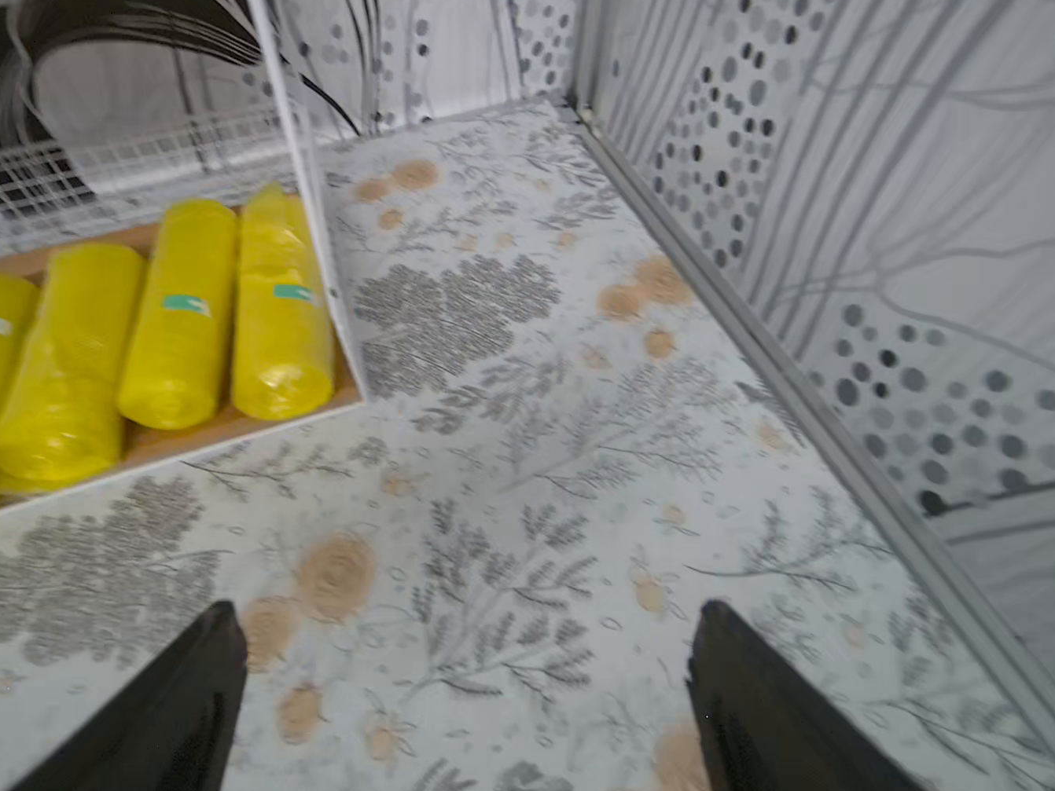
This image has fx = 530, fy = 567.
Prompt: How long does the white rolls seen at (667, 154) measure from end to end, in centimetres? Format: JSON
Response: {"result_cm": null}

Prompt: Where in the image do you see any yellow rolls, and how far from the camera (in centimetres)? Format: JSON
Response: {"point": [61, 364], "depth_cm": 27.7}

